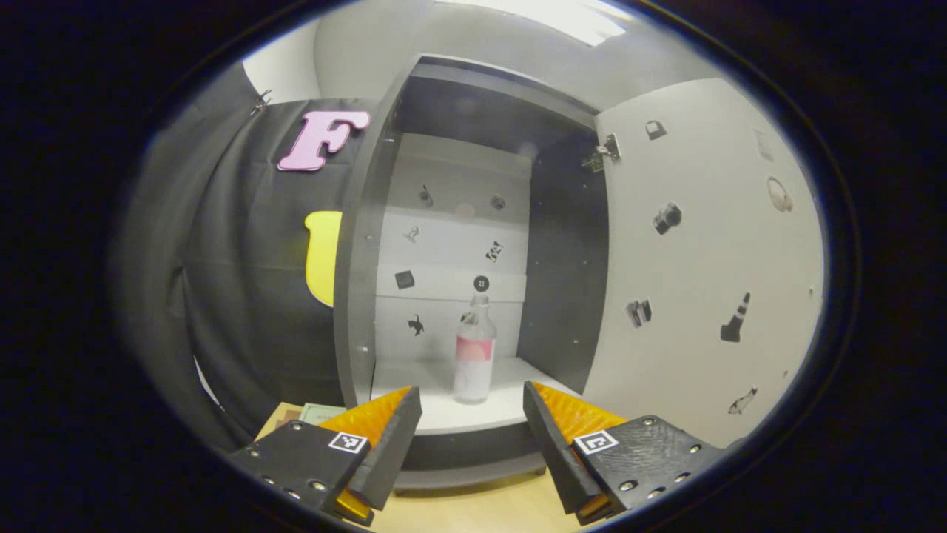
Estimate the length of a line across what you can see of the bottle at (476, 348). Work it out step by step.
Actual size ≈ 5.7 cm
Opposite edges: (456, 347), (494, 350)
Size in the image = √((494 - 456)² + (350 - 347)²) = 38 px
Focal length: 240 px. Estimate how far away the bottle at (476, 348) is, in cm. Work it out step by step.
Depth = focal length × actual size / size in the image = 240 × 5.7 / 38 = 36.0 cm
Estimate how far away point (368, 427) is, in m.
0.084
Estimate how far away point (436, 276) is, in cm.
52.5
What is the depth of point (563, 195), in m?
0.463
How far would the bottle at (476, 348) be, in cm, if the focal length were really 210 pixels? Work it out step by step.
Depth = focal length × actual size / size in the image = 210 × 5.7 / 38 = 31.5 cm
